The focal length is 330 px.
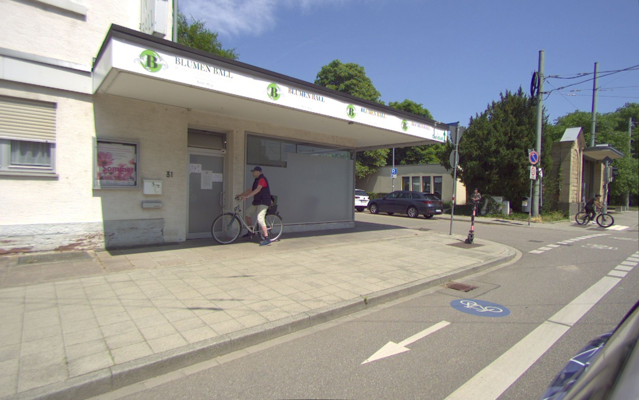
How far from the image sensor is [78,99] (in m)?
6.43

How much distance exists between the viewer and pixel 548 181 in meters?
18.4

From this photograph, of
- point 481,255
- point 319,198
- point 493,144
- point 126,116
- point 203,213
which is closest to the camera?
point 126,116

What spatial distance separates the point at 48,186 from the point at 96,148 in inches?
42.2

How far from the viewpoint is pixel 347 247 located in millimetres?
7990

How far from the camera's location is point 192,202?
27.0ft

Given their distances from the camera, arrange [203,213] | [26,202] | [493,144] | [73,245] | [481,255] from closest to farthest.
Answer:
[26,202], [73,245], [481,255], [203,213], [493,144]

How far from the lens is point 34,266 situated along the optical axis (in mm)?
5290

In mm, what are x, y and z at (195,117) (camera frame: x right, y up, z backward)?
(-2879, 1808, -7918)

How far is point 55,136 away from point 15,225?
1687mm

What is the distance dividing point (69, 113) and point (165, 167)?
1.98 meters

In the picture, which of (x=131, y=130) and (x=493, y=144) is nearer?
(x=131, y=130)

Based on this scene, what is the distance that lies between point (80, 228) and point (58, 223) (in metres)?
0.36

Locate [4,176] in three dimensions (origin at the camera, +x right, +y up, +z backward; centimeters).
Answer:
(-545, 32, -579)

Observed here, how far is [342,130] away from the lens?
1024 cm

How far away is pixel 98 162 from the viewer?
21.8ft

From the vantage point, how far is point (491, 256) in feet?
24.9

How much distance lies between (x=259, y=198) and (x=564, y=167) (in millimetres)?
19564

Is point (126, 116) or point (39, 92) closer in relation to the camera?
point (39, 92)

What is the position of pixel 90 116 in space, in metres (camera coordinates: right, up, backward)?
(-4.47, 1.52, -6.57)

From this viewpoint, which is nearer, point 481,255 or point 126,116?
point 126,116

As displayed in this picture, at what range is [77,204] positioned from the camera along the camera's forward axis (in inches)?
255

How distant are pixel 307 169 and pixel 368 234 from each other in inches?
106
